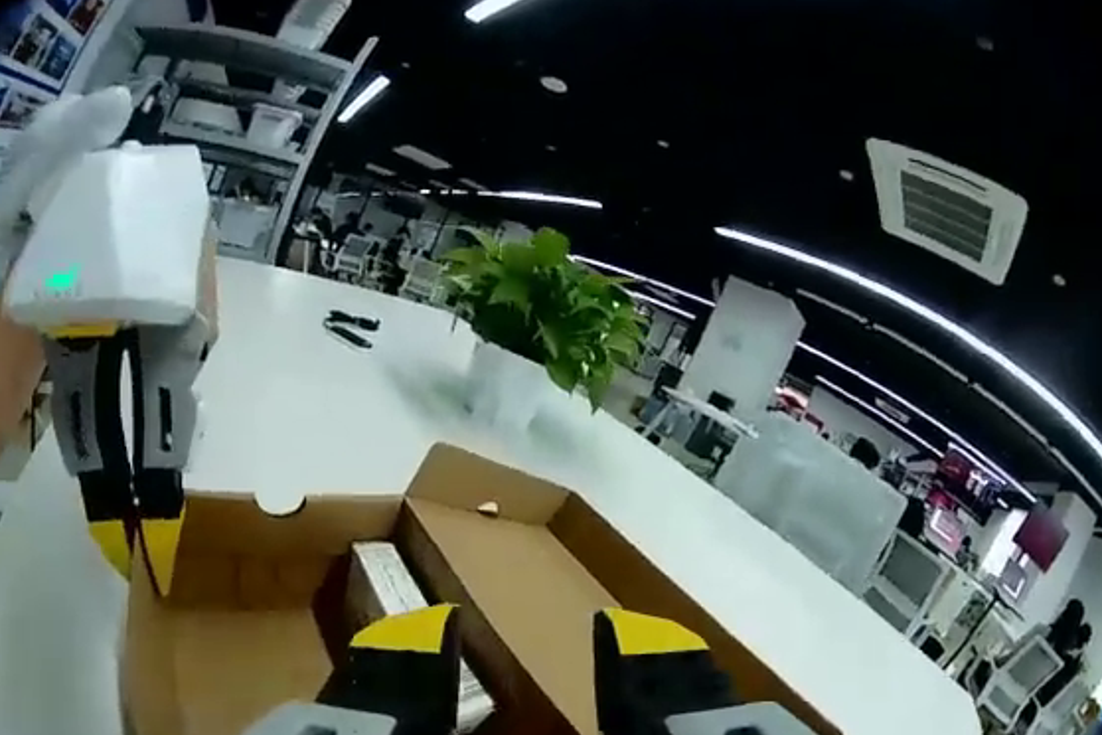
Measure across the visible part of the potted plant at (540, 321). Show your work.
True size ≈ 25.6 cm
Endpoints: (476, 333), (632, 306)
Size in pixels = √((632 − 476)² + (333 − 306)²) = 158 px
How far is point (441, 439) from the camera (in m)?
0.565
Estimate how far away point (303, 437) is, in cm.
41.7
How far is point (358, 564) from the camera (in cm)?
21.2
